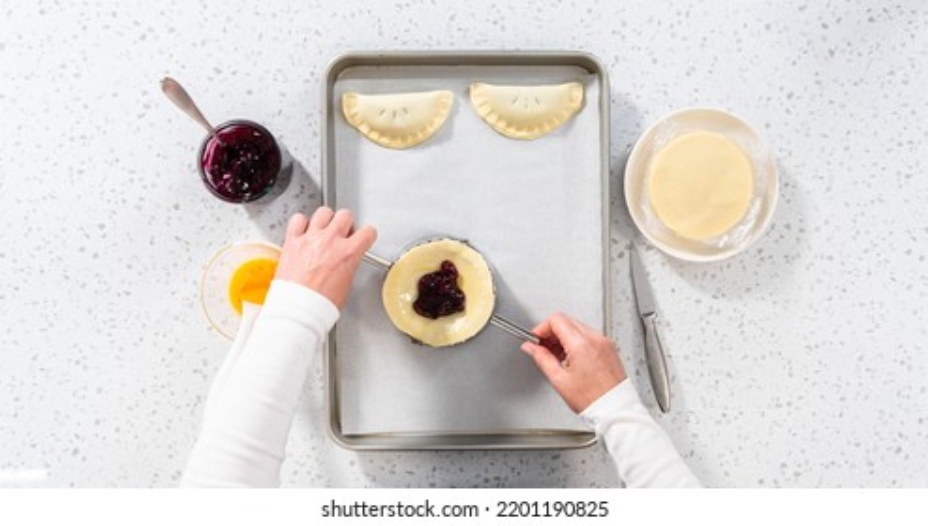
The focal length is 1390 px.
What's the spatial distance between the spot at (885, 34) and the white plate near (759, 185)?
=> 24 cm
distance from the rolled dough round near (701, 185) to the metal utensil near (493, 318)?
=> 28 cm
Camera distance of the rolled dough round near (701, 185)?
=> 158 cm
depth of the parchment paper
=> 158 cm
